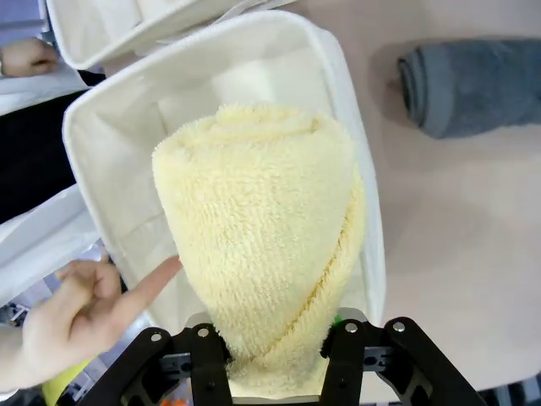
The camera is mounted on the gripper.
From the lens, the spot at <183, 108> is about 31.9 cm away.
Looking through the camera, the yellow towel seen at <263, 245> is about 8.5 cm away.
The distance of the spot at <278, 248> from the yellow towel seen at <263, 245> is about 0.4 cm.
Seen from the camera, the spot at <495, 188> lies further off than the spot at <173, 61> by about 7.5 cm.
